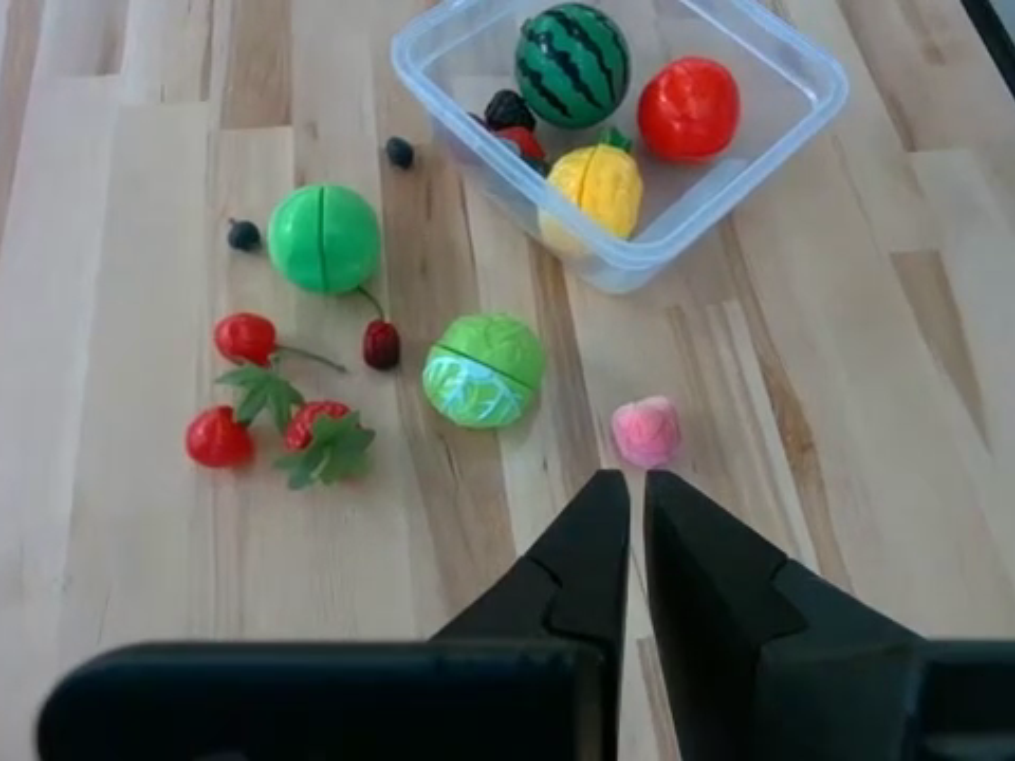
Hit the bright green ball @ [322, 237] from its left side, as seen in the image: would it move toward the picture's middle? Answer in JSON.
Answer: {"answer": "yes"}
If this photo were flipped upside down, would the bright green ball @ [322, 237] appear below the red tomato @ [686, 106]? Answer in JSON.
Answer: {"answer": "no"}
Which half of the photo should I crop off to remove the red tomato @ [686, 106], left or right? Answer in JSON.
Answer: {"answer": "right"}
If someone looked at this image through the back of the sheet, on which side of the yellow fruit @ [595, 193] would they see the bright green ball @ [322, 237], left or right? Answer in JSON.
Answer: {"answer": "right"}
